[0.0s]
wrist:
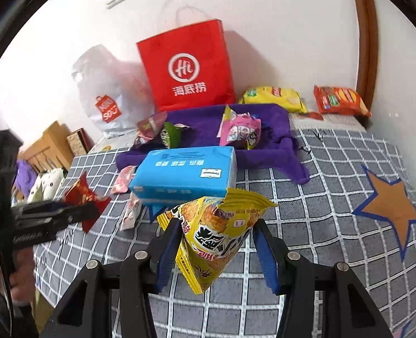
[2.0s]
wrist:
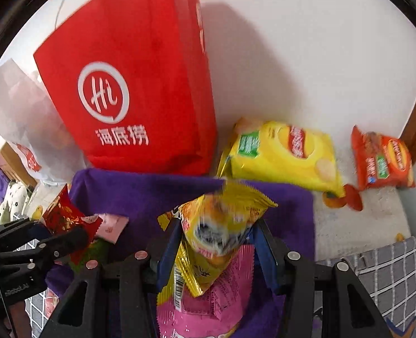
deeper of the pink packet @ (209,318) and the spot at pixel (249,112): The spot at pixel (249,112)
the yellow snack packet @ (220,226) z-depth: 4 in
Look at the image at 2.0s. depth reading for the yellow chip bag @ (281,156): 8 in
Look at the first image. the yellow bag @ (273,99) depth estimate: 17 in
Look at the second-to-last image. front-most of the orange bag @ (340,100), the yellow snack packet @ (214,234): The yellow snack packet
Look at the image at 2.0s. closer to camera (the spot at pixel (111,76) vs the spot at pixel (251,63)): The spot at pixel (111,76)
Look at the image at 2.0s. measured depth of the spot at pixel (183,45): 5 in
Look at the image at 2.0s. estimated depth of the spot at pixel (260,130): 9 in
